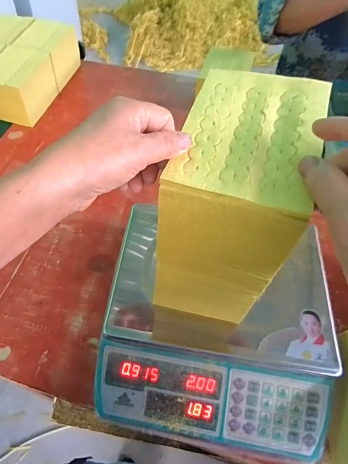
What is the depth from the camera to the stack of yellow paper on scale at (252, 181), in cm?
35.4
